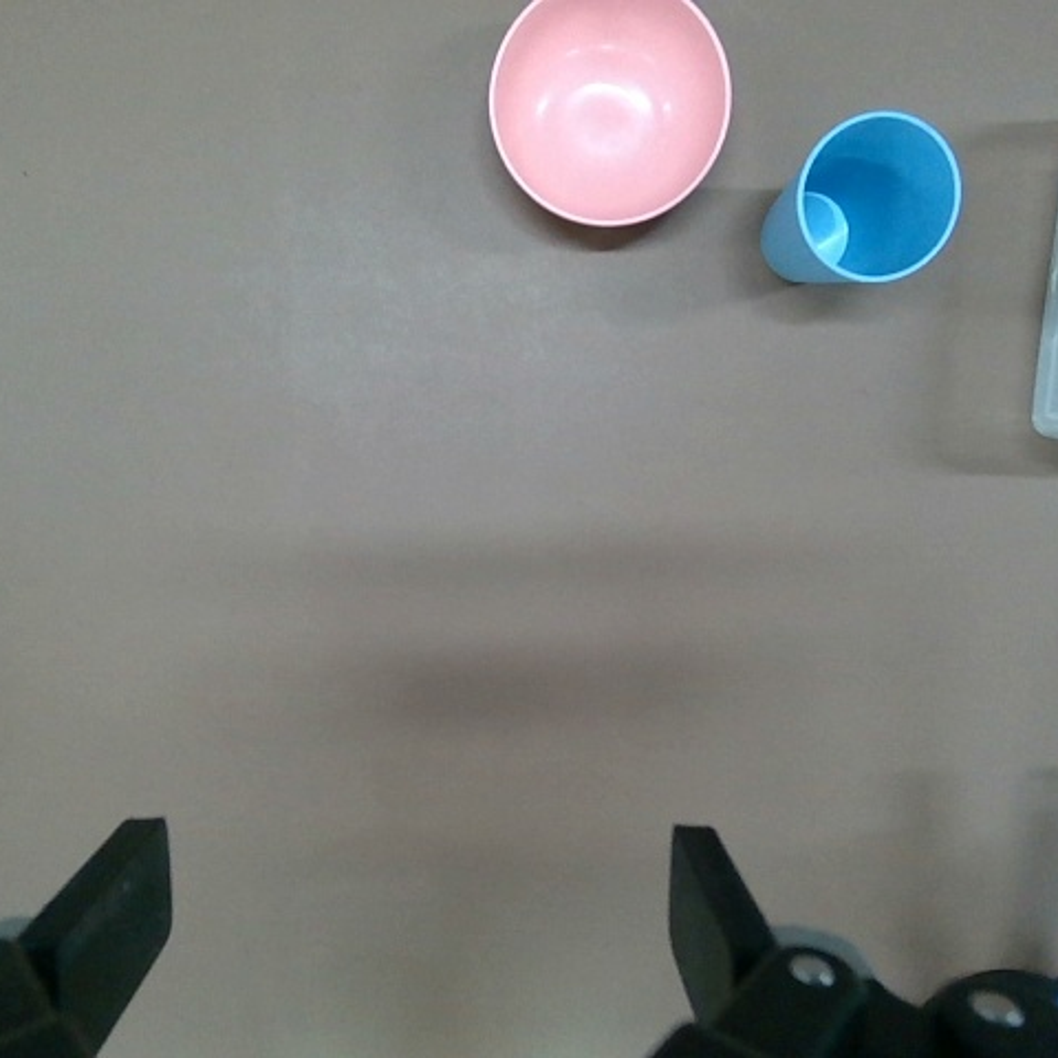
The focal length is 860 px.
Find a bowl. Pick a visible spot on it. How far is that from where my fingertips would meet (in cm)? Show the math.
Where the fingertips would meet: at (427, 843), depth: about 16.4 cm
Bowl: at (607, 89), depth: about 50.5 cm
Forward = object depth - fingertip depth = 50.5 - 16.4 = 34.1 cm
Right of the fingertips: about 8.4 cm
Down from the fingertips: about -32.4 cm
Total distance = sqrt(forward^2 + right^2 + down^2) = sqrt(34.1^2 + 8.4^2 + (-32.4)^2) = 47.8 cm
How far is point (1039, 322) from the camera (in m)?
0.54
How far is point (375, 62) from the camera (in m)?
0.52
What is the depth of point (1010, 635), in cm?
56.5
